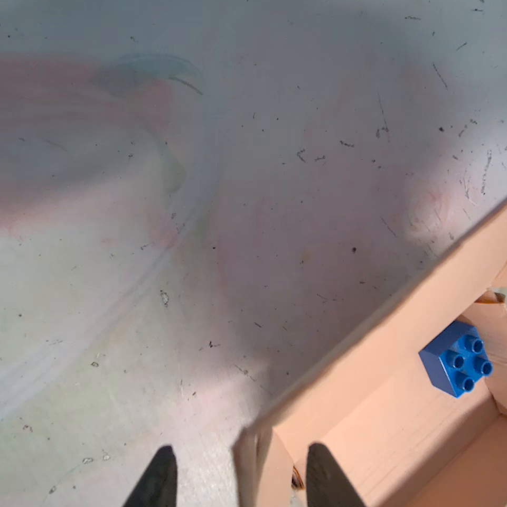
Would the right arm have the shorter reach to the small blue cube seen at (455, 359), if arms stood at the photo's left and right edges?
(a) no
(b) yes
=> (b) yes
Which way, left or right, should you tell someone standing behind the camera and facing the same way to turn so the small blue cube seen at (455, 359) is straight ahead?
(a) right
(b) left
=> (a) right
